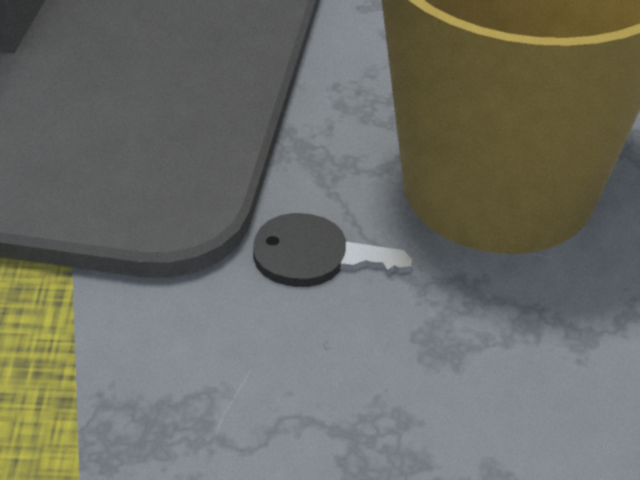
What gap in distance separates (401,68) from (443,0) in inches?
1.82

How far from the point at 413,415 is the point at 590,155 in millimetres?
84

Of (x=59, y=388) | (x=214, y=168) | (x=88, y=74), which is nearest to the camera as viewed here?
(x=59, y=388)

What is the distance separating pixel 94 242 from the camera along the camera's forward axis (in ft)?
1.18

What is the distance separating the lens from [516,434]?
1.074 ft

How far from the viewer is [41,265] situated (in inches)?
14.45

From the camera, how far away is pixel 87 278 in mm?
363

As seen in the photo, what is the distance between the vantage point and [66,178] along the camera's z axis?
378 millimetres

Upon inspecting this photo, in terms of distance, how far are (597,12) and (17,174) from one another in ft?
0.58

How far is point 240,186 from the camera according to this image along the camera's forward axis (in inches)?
14.85

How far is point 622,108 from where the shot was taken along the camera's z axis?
33.6 centimetres

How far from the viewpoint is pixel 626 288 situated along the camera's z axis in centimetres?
36.4

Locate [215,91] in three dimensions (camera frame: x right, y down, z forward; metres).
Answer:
(-0.033, -0.047, 0.409)

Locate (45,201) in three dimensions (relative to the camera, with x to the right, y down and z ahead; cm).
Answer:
(-7.9, -1.1, 37.1)

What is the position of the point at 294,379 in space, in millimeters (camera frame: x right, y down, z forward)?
(-7, 37, 339)

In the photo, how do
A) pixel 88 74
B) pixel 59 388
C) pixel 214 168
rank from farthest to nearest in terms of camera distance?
pixel 88 74
pixel 214 168
pixel 59 388

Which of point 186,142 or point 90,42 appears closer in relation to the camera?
point 186,142

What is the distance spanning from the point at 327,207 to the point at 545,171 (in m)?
0.07

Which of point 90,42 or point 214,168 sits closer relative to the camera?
point 214,168

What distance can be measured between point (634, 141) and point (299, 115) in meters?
0.11

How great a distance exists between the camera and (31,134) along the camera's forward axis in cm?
39.2

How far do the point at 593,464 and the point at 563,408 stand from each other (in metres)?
0.02
